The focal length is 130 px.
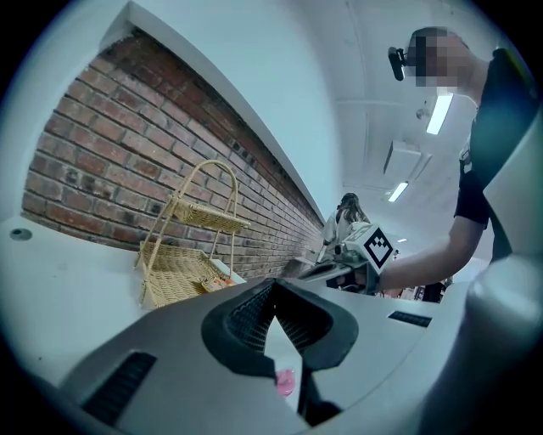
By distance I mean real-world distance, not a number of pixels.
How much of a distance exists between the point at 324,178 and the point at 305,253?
123.1 centimetres

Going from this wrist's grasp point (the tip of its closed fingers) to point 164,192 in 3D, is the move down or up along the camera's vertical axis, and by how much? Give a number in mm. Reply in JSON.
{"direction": "up", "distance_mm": 147}

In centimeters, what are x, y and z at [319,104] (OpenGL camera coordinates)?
(45.8, 111.0, -97.9)

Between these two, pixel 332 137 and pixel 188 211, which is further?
pixel 332 137

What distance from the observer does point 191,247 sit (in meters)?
0.519

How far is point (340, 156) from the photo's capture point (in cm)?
228.4

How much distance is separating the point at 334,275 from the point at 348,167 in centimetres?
362.4

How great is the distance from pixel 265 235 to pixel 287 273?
2.770ft

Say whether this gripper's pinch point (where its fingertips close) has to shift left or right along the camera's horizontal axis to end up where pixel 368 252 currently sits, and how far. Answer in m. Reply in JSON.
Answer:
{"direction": "right", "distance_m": 0.143}

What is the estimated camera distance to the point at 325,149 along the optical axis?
134.1 centimetres

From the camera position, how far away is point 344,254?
0.221 metres

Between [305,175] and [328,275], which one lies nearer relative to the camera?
[328,275]

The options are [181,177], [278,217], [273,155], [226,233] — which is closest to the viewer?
[181,177]

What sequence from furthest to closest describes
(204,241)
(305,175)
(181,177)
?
(305,175), (204,241), (181,177)

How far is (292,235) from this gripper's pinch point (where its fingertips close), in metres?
1.351

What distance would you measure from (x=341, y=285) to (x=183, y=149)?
636 millimetres

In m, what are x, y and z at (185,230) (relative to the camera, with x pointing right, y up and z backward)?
(-0.373, -0.055, -0.484)

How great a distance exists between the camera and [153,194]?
1.169 ft

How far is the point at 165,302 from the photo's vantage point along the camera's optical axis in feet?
0.564

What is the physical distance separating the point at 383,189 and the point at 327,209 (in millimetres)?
2438

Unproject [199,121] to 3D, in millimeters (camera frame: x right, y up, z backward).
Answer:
(-301, 396, -415)

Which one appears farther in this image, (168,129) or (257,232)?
(257,232)

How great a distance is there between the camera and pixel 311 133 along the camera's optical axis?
95.8 centimetres

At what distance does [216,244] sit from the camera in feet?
2.075

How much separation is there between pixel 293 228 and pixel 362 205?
357.0 cm

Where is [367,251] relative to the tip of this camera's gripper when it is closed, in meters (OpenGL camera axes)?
(0.142, 0.001, -0.063)

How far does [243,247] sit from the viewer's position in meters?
0.812
